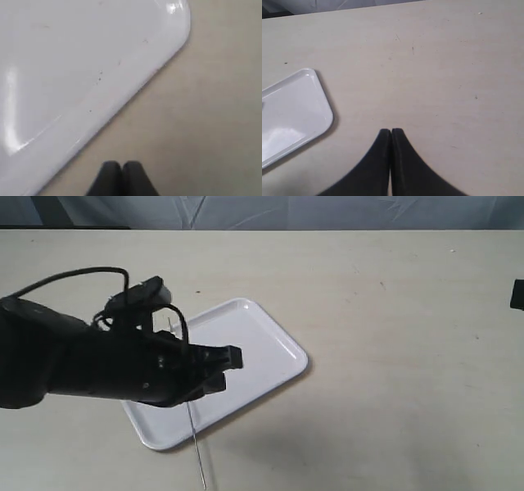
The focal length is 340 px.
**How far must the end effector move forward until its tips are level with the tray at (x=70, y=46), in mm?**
102 millimeters

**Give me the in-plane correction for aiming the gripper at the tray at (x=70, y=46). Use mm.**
left 31 millimeters, up 26 millimeters

